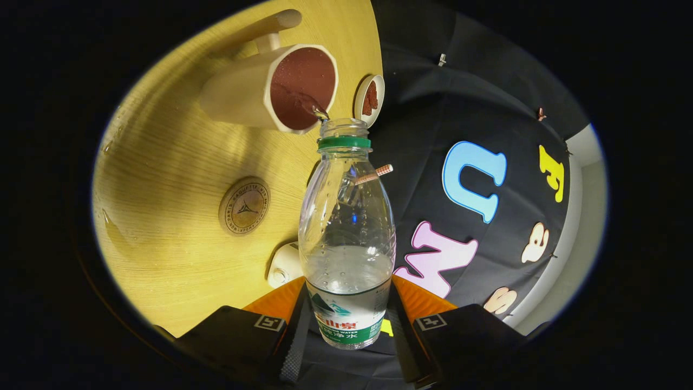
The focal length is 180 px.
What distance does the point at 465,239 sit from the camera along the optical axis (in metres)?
0.549

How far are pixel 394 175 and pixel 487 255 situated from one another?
21.28 inches

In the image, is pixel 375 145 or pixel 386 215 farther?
pixel 375 145

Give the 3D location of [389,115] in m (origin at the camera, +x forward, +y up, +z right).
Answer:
(0.636, 0.409, 0.155)

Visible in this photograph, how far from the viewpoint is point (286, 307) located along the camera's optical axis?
8.7 centimetres

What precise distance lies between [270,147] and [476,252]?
75.0 centimetres

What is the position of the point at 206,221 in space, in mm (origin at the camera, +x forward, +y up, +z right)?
(173, -29, -189)

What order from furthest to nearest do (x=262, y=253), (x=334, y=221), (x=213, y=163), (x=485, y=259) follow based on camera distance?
(x=485, y=259), (x=262, y=253), (x=213, y=163), (x=334, y=221)

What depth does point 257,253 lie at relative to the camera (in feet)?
0.903

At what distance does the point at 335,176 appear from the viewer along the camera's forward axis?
0.308 feet

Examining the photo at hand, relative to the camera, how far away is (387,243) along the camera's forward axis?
0.325 feet

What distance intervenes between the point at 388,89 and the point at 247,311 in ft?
2.972

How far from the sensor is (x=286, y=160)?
0.282m

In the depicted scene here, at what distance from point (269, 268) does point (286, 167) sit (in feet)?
0.770

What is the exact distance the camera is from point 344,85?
1.105 feet

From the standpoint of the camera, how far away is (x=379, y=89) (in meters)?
0.470

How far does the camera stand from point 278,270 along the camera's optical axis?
0.987 ft

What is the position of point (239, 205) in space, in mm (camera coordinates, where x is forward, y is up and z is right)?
(215, -5, -158)

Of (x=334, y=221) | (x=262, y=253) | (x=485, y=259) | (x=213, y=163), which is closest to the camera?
(x=334, y=221)

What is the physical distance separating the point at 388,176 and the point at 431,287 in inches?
20.46

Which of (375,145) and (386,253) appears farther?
(375,145)

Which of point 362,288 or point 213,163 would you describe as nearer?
point 362,288

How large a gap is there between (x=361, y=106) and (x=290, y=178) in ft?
0.980
